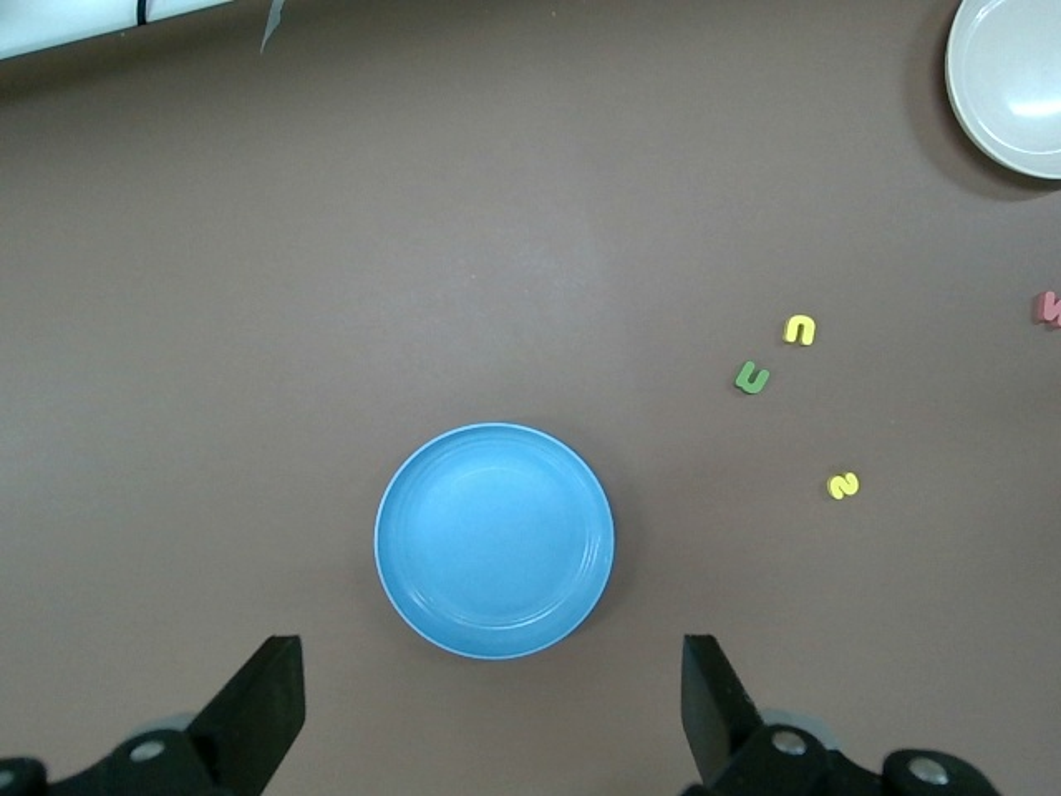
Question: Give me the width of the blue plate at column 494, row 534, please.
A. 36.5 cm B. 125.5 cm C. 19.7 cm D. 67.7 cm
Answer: C.

